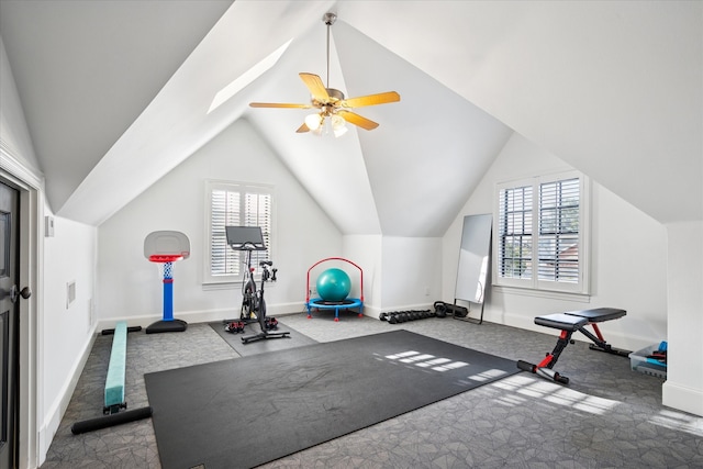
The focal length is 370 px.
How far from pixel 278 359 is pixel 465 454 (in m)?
2.42

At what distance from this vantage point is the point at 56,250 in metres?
2.80

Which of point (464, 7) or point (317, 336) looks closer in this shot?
point (464, 7)

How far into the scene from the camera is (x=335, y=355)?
441 cm

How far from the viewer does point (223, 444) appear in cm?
246

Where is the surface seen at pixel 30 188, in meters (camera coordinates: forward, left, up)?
(2.12, 1.84, 0.26)

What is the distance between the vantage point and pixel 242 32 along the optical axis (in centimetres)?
207

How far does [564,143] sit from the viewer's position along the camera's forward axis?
296cm

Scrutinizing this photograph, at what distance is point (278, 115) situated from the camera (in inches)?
227

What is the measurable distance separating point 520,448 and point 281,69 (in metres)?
4.43

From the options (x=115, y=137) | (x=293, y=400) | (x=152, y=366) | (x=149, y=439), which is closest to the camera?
(x=115, y=137)

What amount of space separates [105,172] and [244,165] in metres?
4.09

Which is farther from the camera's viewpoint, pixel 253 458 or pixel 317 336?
pixel 317 336

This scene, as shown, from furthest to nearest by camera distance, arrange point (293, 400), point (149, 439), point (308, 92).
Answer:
point (308, 92)
point (293, 400)
point (149, 439)

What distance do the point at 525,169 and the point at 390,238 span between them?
2485 millimetres

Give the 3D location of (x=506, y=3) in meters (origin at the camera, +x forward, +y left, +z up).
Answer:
(2.31, -0.97, 1.44)

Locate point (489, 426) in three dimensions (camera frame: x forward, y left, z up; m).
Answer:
(2.72, -1.01, -1.41)

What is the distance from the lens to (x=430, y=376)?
3740mm

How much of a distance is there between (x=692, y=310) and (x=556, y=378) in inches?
48.5

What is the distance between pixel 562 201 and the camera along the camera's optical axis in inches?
211

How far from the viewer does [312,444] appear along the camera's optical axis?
247 centimetres

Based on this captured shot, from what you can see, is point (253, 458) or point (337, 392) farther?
point (337, 392)

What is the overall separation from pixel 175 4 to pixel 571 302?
572cm
